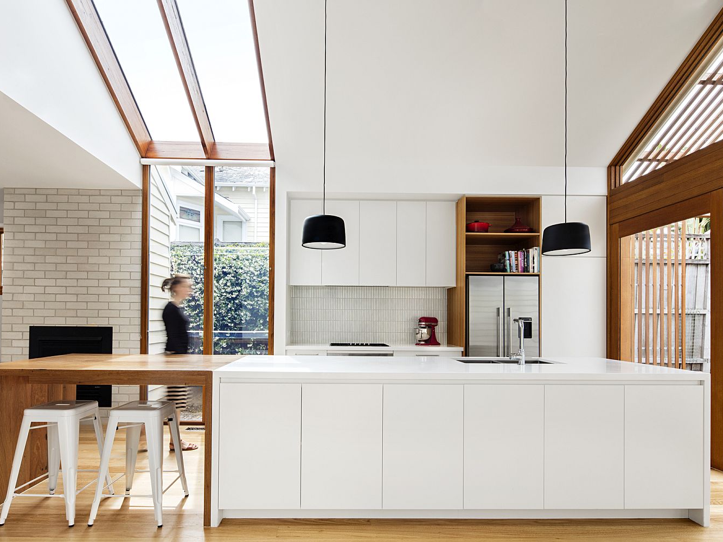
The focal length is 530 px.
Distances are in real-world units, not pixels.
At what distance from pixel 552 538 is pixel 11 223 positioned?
17.4 feet

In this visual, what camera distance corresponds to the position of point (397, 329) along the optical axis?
586 centimetres

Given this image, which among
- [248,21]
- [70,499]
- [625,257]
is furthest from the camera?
[625,257]

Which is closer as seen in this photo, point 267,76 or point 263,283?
point 267,76

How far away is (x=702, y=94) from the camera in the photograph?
4.27 m

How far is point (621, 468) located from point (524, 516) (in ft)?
1.94

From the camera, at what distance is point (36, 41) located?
3.22 m

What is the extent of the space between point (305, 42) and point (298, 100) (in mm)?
599

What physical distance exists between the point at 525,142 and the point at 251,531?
158 inches

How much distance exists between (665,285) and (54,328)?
5568 mm

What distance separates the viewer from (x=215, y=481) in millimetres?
2852

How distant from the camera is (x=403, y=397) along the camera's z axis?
9.67 ft

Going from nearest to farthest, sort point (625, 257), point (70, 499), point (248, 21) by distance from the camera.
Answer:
point (70, 499) → point (248, 21) → point (625, 257)

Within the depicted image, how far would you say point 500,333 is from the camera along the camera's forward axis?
522 cm

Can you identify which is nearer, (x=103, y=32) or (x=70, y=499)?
(x=70, y=499)

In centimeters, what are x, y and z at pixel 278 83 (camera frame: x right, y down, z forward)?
(-69, -155, 440)

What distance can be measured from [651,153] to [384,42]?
2.60 meters

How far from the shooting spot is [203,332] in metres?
5.29

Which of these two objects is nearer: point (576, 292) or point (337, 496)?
point (337, 496)

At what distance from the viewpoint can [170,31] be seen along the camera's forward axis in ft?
13.0

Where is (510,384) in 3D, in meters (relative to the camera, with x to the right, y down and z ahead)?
(0.82, 0.62, 2.98)

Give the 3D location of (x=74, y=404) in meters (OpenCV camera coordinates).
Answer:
(-1.66, 0.77, 3.03)

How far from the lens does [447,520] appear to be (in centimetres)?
300
